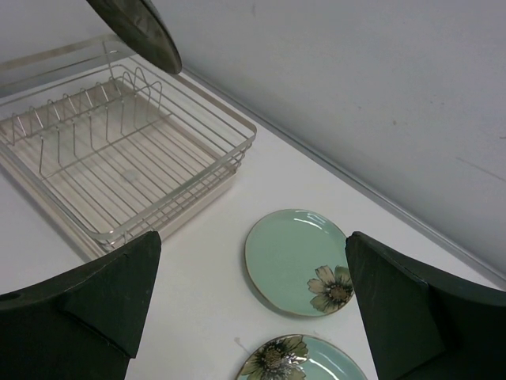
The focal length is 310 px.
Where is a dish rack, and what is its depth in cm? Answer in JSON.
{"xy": [122, 148], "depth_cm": 59.9}
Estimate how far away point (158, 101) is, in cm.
68.0
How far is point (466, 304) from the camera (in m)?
0.07
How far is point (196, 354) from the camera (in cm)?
41.9
